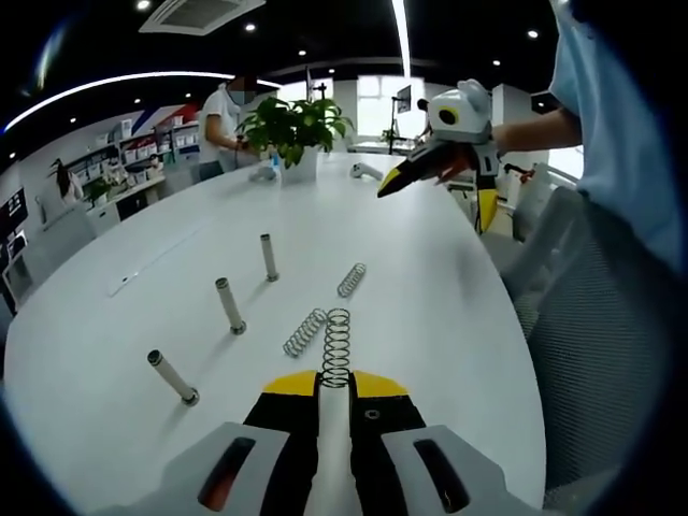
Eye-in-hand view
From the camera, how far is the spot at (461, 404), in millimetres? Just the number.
131
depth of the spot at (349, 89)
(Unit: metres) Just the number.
4.292
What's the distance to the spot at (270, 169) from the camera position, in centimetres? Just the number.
81.5
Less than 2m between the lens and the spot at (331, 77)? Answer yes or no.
No.
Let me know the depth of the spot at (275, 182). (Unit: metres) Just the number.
0.791
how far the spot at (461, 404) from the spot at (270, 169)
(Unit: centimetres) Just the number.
92.0
